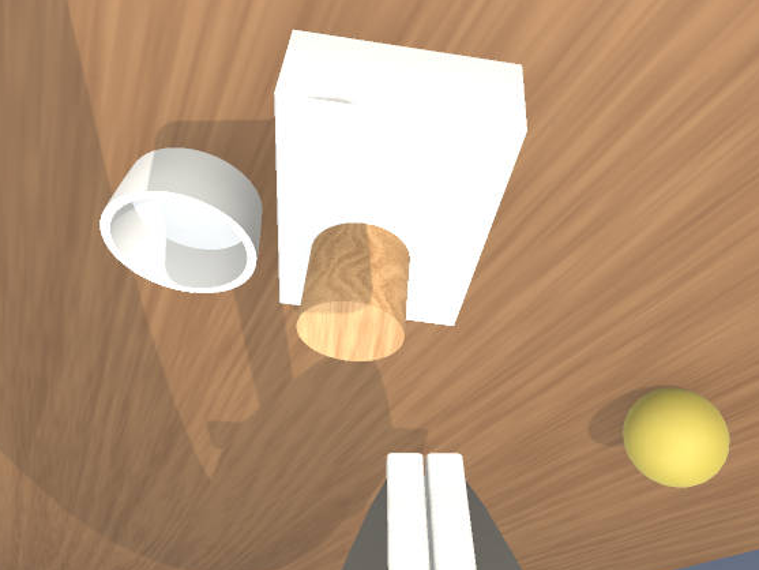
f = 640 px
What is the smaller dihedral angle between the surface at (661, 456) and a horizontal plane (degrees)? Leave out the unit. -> 48
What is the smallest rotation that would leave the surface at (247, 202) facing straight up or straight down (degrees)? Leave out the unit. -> 83
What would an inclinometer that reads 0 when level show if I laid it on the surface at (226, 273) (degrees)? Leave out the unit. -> 85
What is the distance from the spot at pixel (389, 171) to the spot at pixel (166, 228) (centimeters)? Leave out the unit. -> 8.9
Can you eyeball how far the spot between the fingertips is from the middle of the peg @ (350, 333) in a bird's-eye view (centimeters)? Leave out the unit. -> 2.1
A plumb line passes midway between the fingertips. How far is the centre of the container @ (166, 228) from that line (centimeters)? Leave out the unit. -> 7.5
